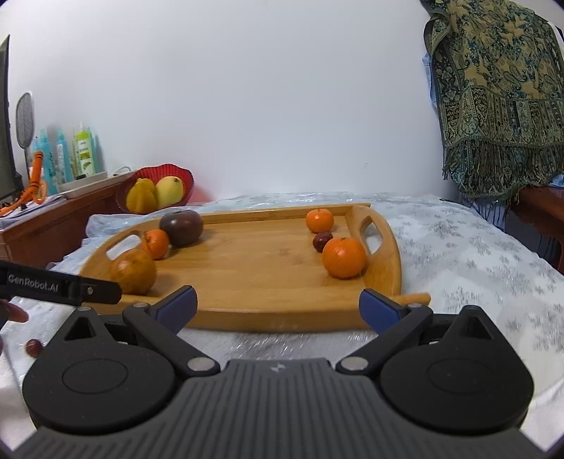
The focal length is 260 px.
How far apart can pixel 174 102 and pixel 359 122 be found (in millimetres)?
545

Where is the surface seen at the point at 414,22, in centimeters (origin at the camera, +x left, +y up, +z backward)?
(-38.7, 58.4, -50.6)

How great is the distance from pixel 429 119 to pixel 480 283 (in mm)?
578

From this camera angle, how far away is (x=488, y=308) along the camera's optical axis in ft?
0.561

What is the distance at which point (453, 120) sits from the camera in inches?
21.37

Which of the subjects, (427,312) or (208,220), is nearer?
(427,312)

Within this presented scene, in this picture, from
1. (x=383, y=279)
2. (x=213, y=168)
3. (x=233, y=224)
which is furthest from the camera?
(x=213, y=168)

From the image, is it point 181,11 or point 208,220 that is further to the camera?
point 181,11

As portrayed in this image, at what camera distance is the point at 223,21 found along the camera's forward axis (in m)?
0.586

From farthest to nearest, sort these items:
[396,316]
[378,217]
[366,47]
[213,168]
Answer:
[213,168]
[366,47]
[378,217]
[396,316]

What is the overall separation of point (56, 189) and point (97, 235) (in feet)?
0.851

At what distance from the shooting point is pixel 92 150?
0.668 meters

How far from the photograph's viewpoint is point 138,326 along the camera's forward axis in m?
0.070

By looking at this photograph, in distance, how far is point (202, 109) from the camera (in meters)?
0.690

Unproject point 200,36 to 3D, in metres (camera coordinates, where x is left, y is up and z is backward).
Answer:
(0.239, 0.565, -0.610)

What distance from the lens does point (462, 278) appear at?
0.219m

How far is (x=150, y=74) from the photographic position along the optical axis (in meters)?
0.665

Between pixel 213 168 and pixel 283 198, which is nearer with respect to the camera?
pixel 283 198

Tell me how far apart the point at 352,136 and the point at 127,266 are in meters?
0.626

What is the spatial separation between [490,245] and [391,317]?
0.308 meters

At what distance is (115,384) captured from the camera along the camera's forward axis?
42mm

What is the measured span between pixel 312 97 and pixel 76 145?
0.740 meters

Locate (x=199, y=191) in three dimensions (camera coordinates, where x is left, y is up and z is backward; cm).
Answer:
(24.8, 10.5, -77.7)
